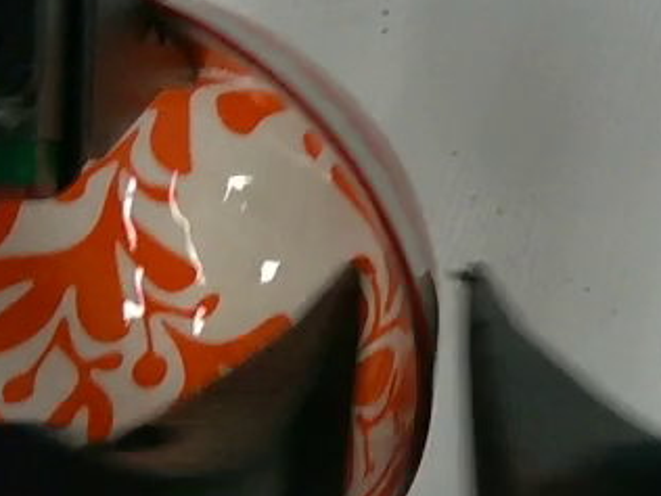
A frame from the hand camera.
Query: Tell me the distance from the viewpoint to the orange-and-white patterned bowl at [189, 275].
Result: 18.8 cm
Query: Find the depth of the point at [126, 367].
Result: 19.1 cm
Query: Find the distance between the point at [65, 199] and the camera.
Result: 18.4 cm
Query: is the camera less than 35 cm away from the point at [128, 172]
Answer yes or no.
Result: yes
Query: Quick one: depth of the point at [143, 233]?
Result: 18.7 cm
